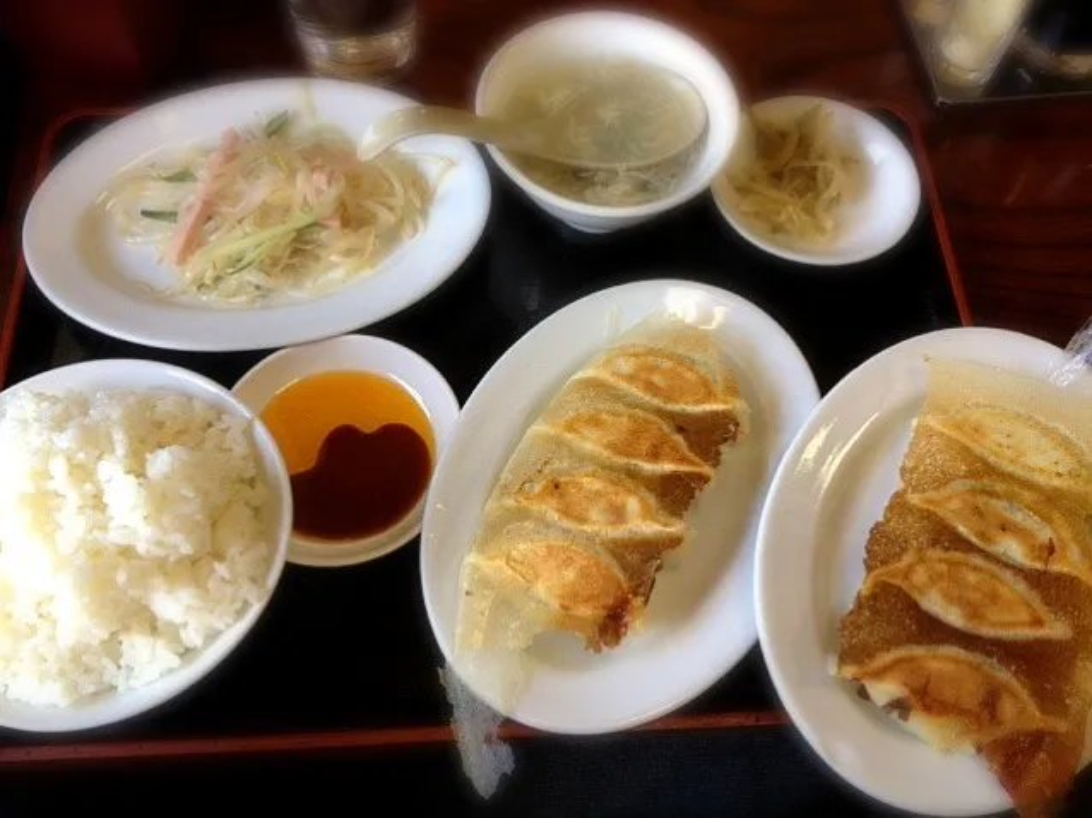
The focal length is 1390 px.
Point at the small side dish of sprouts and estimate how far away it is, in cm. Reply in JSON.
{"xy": [273, 211], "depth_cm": 67.4}
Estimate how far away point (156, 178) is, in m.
0.681
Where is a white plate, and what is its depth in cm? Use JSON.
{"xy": [197, 326], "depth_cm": 63.1}
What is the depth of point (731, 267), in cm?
66.6
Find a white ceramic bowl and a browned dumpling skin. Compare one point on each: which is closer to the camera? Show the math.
White ceramic bowl: pixel (615, 47), depth ~ 68.5 cm
Browned dumpling skin: pixel (601, 490), depth ~ 56.8 cm
Compare the depths: 56.8 < 68.5
Closer to the camera: browned dumpling skin
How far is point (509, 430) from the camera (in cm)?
60.4
